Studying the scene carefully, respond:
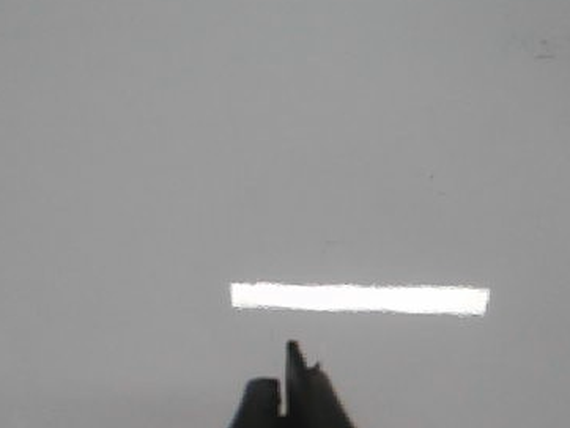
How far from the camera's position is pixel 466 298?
327 mm

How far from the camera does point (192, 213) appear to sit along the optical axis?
33.6 cm

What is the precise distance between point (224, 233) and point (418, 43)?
11.9 cm

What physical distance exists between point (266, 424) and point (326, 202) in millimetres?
241

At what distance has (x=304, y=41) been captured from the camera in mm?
342

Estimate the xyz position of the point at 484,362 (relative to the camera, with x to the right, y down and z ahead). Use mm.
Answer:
(84, 62, 323)

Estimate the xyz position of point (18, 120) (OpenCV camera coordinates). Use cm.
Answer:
(-11.8, -4.1, 34.2)

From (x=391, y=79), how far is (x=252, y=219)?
0.086 m

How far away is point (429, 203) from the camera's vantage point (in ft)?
1.090

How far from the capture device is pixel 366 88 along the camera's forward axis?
33.9 cm

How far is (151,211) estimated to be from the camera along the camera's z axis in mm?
337

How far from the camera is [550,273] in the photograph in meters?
0.327

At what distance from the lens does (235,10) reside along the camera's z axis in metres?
0.344

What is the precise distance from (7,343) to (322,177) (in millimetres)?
155

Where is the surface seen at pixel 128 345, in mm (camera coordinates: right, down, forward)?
(-67, 57, 332)

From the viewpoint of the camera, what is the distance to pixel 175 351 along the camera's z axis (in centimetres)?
33.0

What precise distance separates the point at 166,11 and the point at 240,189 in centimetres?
8.6

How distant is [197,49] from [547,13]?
0.506ft
